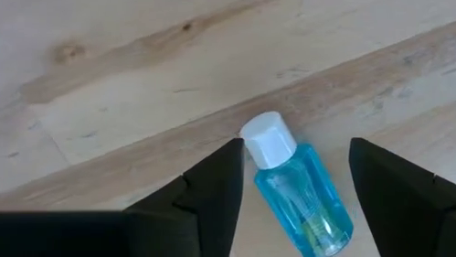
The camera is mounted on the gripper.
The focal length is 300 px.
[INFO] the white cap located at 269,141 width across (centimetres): 2.2
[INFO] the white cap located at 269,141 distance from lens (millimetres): 139
